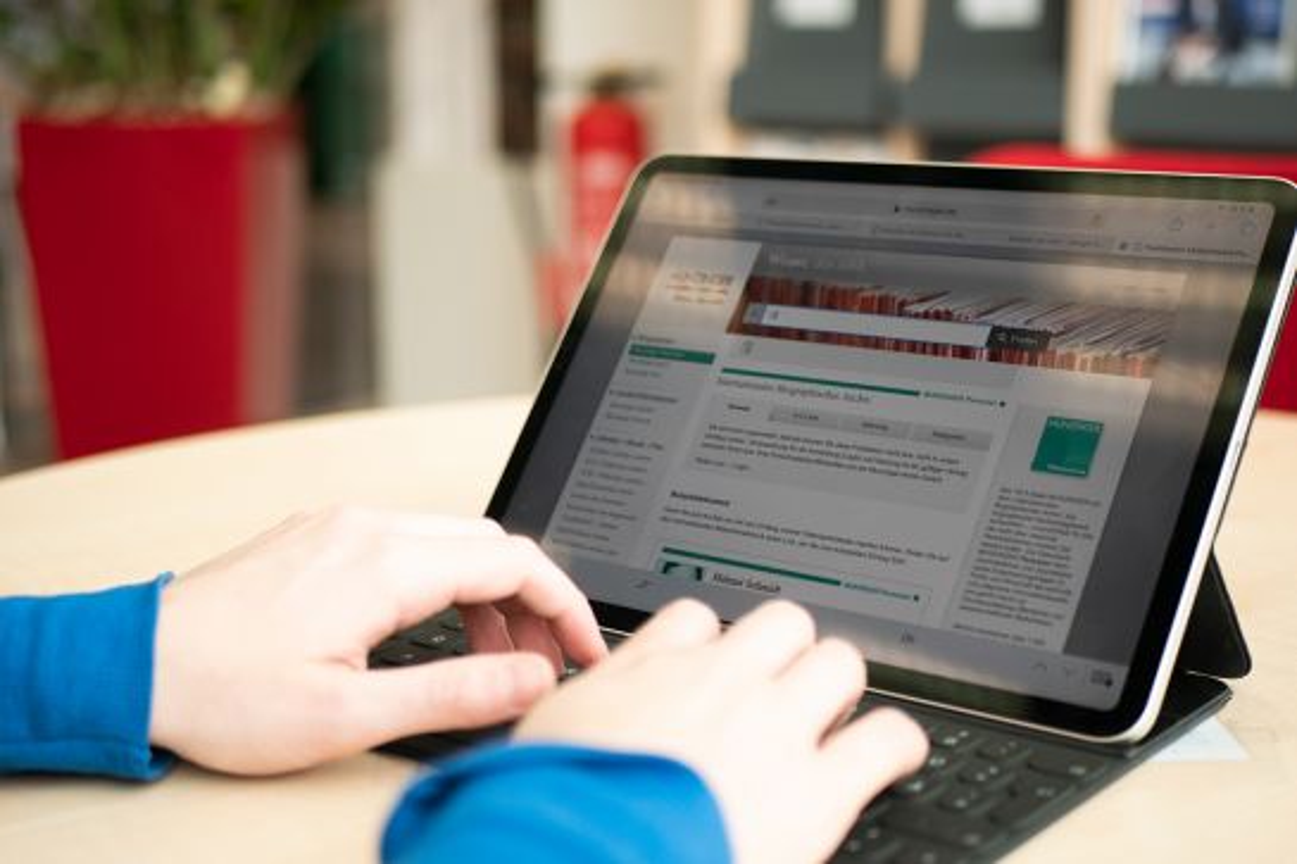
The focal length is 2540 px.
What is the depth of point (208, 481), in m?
1.295
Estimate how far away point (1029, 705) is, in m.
0.883
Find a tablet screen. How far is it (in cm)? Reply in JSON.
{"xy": [893, 412], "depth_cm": 96.4}
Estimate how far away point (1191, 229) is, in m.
0.929
